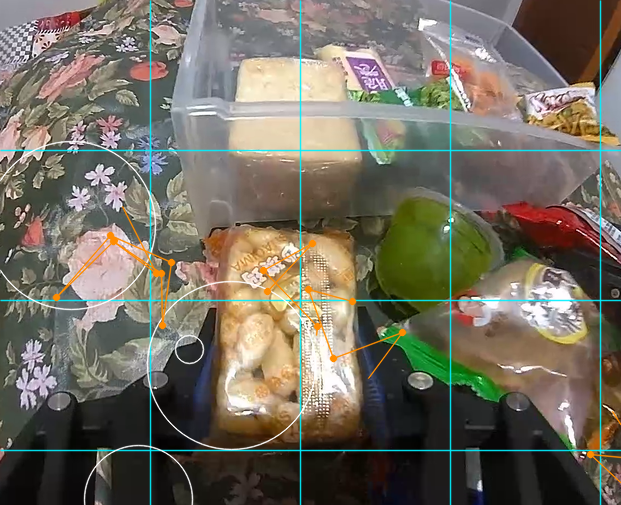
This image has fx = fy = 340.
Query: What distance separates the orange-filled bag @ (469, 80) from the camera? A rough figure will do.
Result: About 16 cm
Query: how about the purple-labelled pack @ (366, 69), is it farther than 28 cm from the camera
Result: No
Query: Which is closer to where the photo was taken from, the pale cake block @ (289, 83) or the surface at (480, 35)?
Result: The pale cake block @ (289, 83)
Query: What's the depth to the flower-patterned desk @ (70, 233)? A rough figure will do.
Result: About 13 cm
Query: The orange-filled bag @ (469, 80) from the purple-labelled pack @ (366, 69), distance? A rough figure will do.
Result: About 7 cm
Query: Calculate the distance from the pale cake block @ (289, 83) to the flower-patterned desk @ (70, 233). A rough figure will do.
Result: About 13 cm
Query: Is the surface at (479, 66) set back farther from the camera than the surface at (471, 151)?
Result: Yes
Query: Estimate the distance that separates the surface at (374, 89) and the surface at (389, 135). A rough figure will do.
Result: About 9 cm
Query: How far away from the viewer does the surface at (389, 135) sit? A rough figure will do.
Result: About 11 cm
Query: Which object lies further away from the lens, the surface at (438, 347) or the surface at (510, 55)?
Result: The surface at (510, 55)
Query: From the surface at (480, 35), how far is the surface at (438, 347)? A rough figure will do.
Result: About 27 cm
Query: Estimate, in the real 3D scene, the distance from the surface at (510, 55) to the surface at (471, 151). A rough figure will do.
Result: About 19 cm
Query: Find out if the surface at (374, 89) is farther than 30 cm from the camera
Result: No
